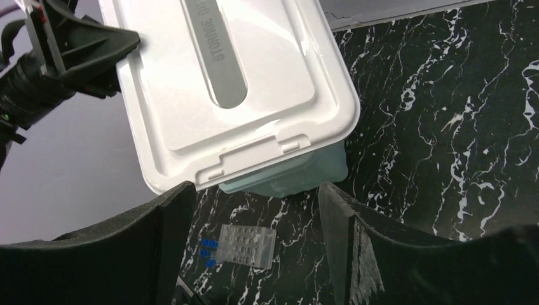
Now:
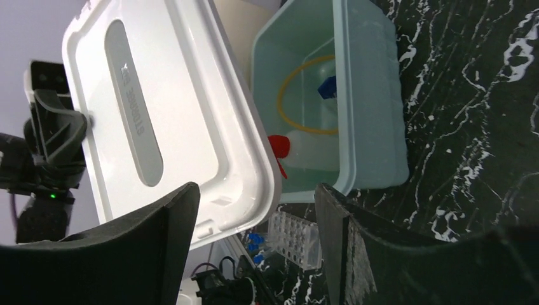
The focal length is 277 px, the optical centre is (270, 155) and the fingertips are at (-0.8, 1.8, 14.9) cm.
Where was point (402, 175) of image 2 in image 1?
[344, 171]
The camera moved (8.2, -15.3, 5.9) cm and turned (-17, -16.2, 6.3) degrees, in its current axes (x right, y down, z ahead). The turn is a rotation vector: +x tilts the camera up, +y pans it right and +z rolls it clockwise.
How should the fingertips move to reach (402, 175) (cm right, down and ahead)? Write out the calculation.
Match in image 1: (344, 171)
Lens distortion: small
With the camera's turn undone = (344, 171) rotated by (17, 16.2, -6.3) degrees = (439, 69)
Shift in y = 69 - 175 = -106 px
Pixels from centre = 69 - 155 = -86 px
Depth = (focal length × move down - pixels from centre × move ahead) / shift = (277 × (-15.3) - (-86) × 5.9) / (-106) = (-4238.1 - (-507.4)) / (-106) = -3730.7 / (-106) = 35.2 cm
Right of the camera = (x - centre x) × depth / focal length = (402 - 270) × 35.2 / 277 = 16.8 cm
Down from the camera = (y - centre y) × depth / focal length = (175 - 155) × 35.2 / 277 = 2.5 cm
From the fingertips = (right, down, depth) - fingertips = (16.8, 2.5, 35.2) - (-0.8, 1.8, 14.9) = (17.6, 0.7, 20.3) cm
Would closing now pinch that exact spot? no
